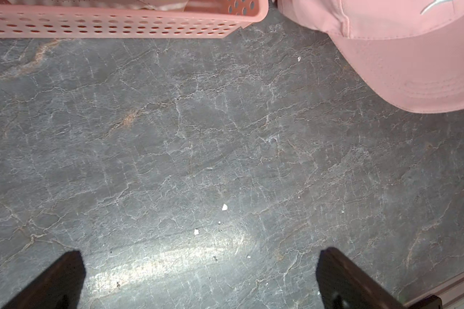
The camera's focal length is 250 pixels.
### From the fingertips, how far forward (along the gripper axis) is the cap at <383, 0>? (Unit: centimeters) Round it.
20

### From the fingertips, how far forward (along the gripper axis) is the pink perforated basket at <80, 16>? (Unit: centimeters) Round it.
17

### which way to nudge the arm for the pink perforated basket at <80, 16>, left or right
left

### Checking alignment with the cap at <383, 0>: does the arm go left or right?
right

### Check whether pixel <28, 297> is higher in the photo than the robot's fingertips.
no

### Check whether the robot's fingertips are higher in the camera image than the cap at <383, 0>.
no

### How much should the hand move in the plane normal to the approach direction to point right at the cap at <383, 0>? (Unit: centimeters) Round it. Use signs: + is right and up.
18, 8

